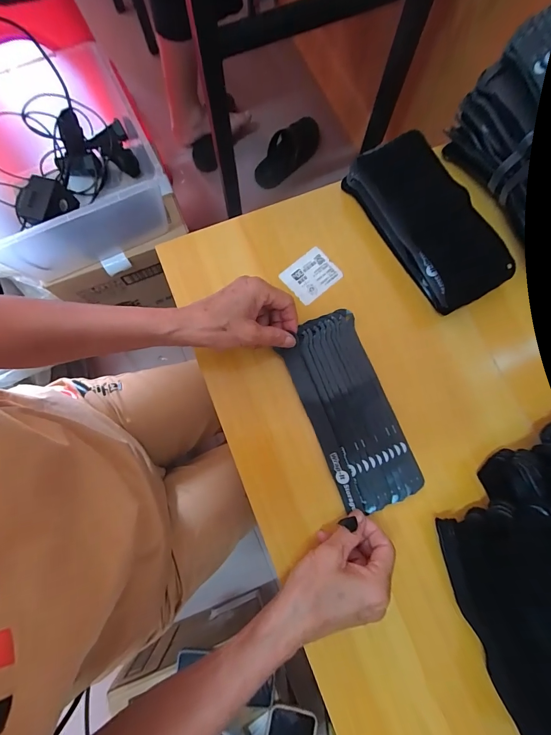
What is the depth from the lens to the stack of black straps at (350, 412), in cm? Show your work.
Edges: (308, 320), (388, 506)
Real size parallel to the image plane ≈ 21.1 cm
Size in pixels = √((388 − 308)² + (506 − 320)²) = 202 px
Focal length ≈ 340 px
Distance from the camera = focal length × real size ÷ size in pixels = 340 × 21.1 ÷ 202 = 35.5 cm
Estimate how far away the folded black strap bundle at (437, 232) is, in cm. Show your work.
Edges: (372, 150), (484, 295)
Real size parallel to the image plane ≈ 20.2 cm
Size in pixels = √((484 − 372)² + (295 − 150)²) = 183 px
Distance from the camera = focal length × real size ÷ size in pixels = 340 × 20.2 ÷ 183 = 37.5 cm
